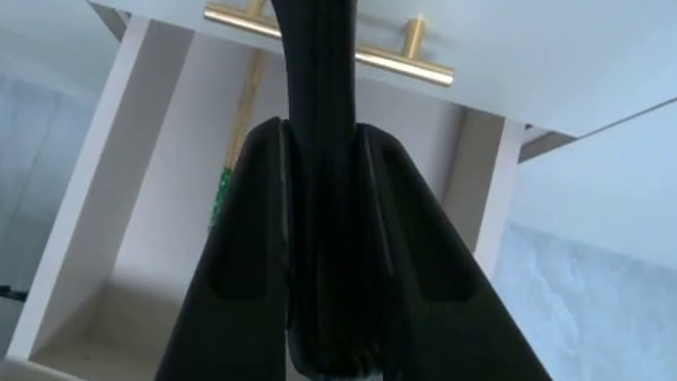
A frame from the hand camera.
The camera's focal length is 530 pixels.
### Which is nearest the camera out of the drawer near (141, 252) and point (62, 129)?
drawer near (141, 252)

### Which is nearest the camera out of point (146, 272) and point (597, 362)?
point (146, 272)

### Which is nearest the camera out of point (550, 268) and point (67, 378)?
point (67, 378)

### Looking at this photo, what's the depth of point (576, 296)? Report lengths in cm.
95.4

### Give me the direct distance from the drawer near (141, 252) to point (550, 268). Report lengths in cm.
69.6

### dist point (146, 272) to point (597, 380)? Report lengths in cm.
77.3

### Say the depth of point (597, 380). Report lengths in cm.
94.7

